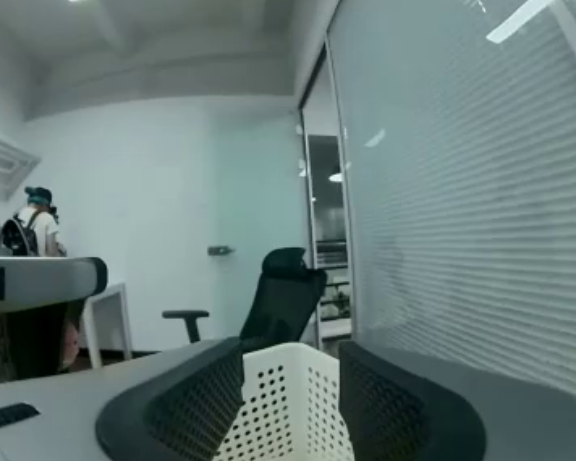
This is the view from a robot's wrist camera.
Question: The basket near (285,427) or the spot at pixel (259,42), farther from camera?
Options: the spot at pixel (259,42) | the basket near (285,427)
Answer: the spot at pixel (259,42)

Question: For this image, determine the depth of the spot at pixel (120,232).
Options: 197 cm | 119 cm
Answer: 197 cm

Question: Along the viewing direction, how far away is the spot at pixel (457,325)?
Options: 104 cm | 57 cm
Answer: 57 cm

Question: Along the viewing direction, how far away is the spot at pixel (274,83)?
Options: 110 cm | 224 cm
Answer: 224 cm

Question: What distance separates the basket near (285,427) from the spot at pixel (240,316)?
Options: 115 cm | 185 cm
Answer: 185 cm

